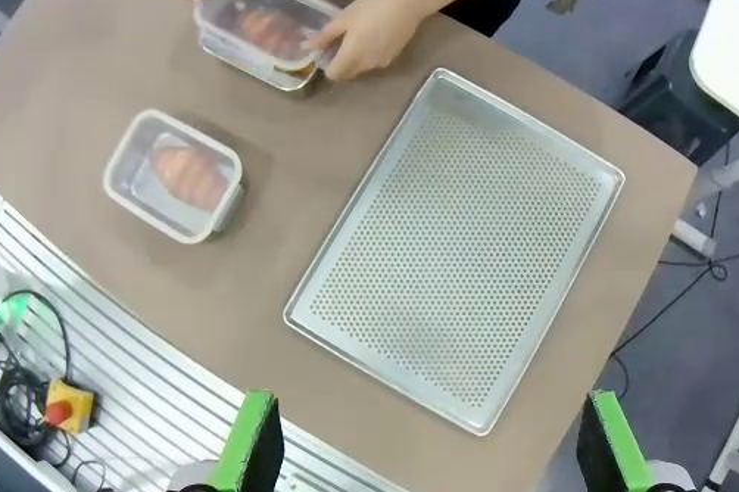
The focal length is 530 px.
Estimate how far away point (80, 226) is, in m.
0.683
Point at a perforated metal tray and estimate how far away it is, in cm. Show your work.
Pixel: (442, 274)
Opposite edges: (381, 379), (535, 119)
Apparent span = sqrt((535 - 381)**2 + (379 - 119)**2) = 302 px
True span ~ 40.6 cm
Depth = focal length * true span / apparent span = 530 * 40.6 / 302 = 71.3 cm
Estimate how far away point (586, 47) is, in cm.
170.0
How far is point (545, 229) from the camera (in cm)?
69.8
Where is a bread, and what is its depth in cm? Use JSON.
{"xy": [189, 174], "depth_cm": 65.3}
